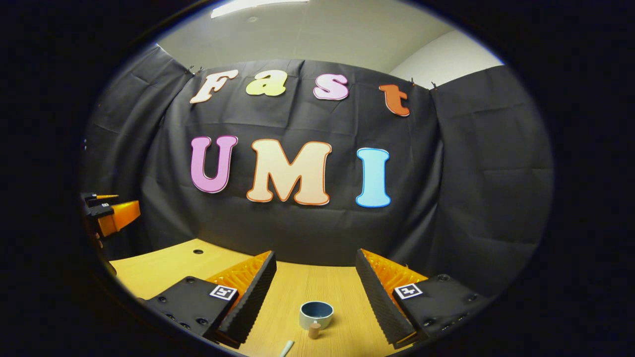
distance camera to pixel column 358, row 230 - 0.66 m
estimated depth of pixel column 316, row 222 - 0.66 m
straight-line distance pixel column 342, row 290 to pixel column 403, row 89 - 1.38 m
